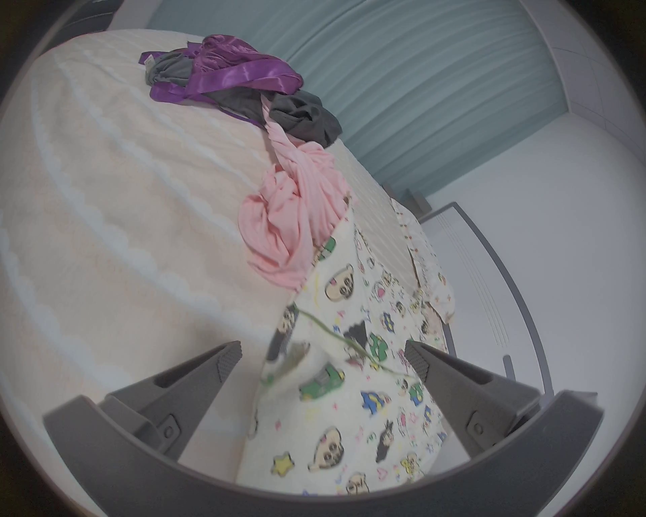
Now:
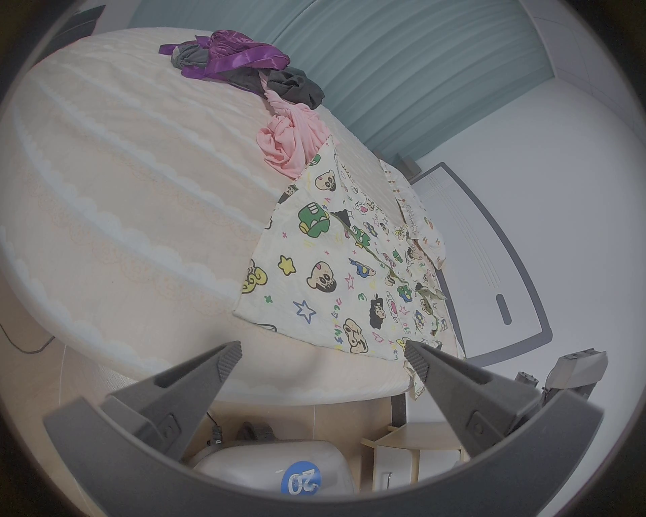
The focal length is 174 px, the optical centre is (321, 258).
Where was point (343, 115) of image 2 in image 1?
[354, 145]
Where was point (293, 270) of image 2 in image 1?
[290, 464]
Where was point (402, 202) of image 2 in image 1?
[414, 253]
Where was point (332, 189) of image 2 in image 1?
[348, 295]
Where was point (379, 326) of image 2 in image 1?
[384, 456]
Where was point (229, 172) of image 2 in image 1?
[183, 323]
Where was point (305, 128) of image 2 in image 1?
[316, 194]
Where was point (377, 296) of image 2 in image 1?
[387, 423]
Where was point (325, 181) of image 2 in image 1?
[339, 286]
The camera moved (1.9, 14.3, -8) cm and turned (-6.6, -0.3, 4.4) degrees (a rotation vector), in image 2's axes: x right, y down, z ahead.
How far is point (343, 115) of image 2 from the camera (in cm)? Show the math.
Match in image 1: (354, 145)
Lens distortion: too large to triangulate
Depth ≈ 121.8 cm
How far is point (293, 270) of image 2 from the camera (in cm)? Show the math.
Match in image 1: (290, 464)
Lens distortion: too large to triangulate
Depth ≈ 18.3 cm
